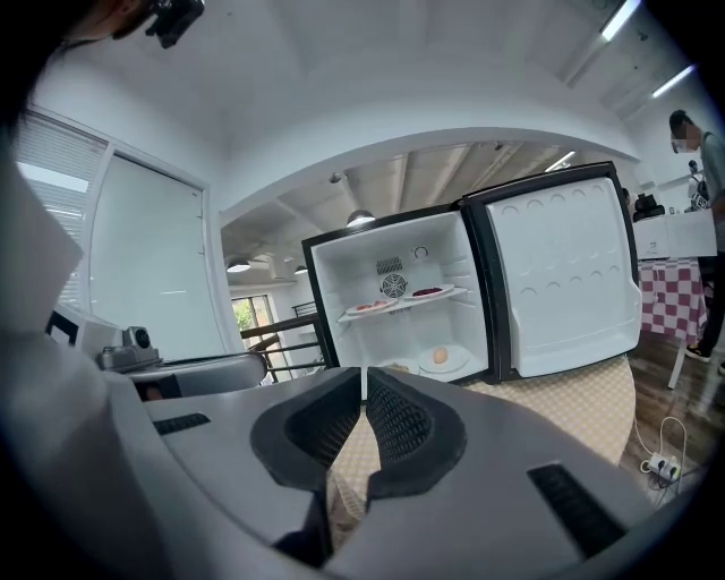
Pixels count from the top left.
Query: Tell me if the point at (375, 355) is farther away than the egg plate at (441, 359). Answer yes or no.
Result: Yes
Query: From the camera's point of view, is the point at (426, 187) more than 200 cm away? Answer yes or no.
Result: Yes
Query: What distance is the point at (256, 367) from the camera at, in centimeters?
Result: 10.9 cm, roughly.
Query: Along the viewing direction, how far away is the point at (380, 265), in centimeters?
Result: Estimated at 59.8 cm.
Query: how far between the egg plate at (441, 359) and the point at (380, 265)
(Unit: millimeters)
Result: Best guess: 364 mm.
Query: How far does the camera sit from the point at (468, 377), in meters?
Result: The depth is 0.384 m.
